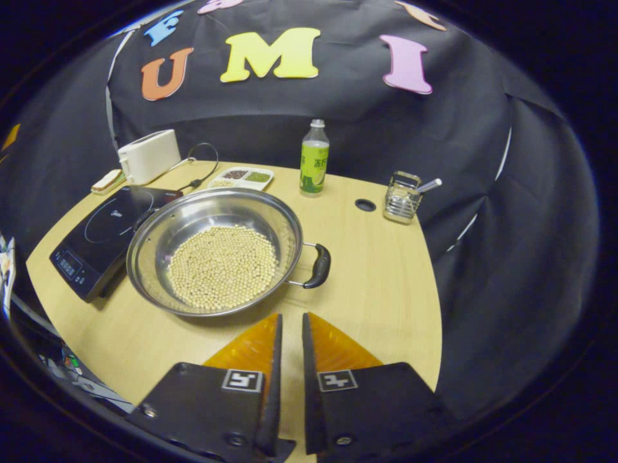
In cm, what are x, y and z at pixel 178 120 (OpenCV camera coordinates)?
(-53.4, -54.4, 61.9)

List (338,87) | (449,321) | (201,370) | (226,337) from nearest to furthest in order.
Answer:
(201,370), (226,337), (338,87), (449,321)

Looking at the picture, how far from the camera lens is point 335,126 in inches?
24.81

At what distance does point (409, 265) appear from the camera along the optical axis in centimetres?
37.2

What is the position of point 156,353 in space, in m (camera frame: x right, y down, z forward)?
(-0.210, 0.196, 0.180)

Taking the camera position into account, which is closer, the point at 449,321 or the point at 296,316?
the point at 296,316

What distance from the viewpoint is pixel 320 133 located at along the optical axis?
0.423m

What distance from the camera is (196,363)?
7.36 inches

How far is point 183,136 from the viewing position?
67.5cm

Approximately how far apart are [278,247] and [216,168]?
485mm

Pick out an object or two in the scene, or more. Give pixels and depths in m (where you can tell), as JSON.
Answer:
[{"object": "black induction cooktop", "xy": [103, 238]}, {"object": "light wooden table", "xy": [385, 283], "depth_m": 0.335}, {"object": "shallow round stainless-steel pot", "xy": [215, 260], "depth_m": 0.327}]

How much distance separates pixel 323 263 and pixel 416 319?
199 mm

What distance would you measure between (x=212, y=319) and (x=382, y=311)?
259mm

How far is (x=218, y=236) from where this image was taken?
0.366 meters

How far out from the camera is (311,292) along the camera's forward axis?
310 millimetres

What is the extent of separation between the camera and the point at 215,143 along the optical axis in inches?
27.66

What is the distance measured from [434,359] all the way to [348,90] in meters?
0.816

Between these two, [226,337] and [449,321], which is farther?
[449,321]
